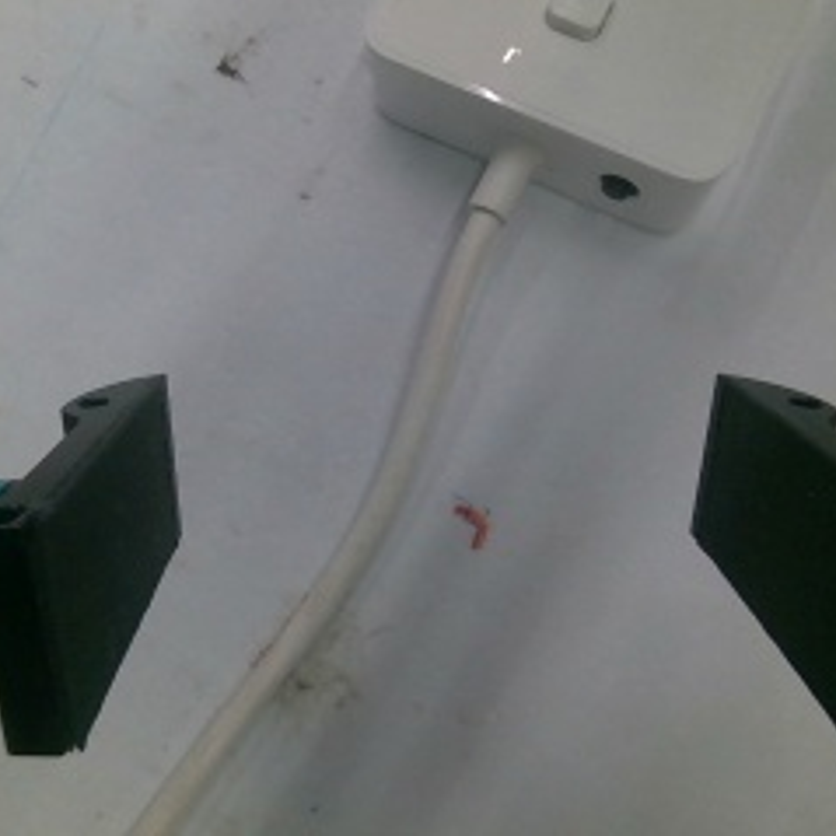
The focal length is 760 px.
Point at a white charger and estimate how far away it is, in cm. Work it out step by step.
Position in the image: (624, 82)
Endpoints: (386, 113), (760, 113)
Apparent size = 760 - 386 = 374 px
Actual size ≈ 8.4 cm
Distance = focal length × actual size / apparent size = 760 × 8.4 / 374 = 17.1 cm
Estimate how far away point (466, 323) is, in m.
0.186
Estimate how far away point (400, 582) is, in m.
0.181
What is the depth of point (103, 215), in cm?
20.3
